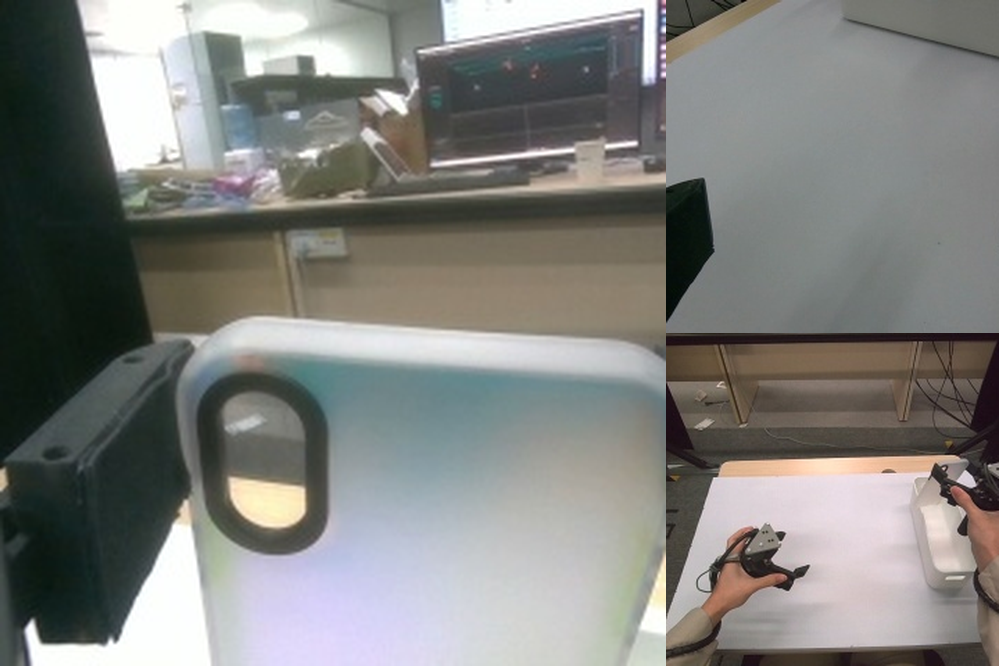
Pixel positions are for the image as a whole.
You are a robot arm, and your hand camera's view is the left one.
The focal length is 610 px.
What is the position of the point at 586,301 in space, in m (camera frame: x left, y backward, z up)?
(-0.660, -1.530, 0.083)

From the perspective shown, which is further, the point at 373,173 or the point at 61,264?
the point at 373,173

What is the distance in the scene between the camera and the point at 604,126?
166.5 cm

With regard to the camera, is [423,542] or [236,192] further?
[236,192]

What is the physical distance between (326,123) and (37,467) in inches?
80.97

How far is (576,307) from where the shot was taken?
5.075 ft

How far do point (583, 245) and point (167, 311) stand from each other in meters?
1.32

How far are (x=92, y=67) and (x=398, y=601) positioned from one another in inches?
58.15

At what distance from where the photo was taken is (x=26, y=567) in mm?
72

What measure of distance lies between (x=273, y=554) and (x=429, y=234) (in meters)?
1.58

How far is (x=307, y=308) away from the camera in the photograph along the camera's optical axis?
1.85 metres

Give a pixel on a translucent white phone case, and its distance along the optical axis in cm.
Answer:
[442, 501], 8.3 cm

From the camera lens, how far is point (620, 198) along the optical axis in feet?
4.28

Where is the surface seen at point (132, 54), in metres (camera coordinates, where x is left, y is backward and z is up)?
(0.784, -2.400, 1.096)

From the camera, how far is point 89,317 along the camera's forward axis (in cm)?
153.2

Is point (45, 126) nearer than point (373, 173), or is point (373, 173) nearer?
point (45, 126)

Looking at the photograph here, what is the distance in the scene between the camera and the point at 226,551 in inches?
3.59

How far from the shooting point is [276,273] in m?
1.83
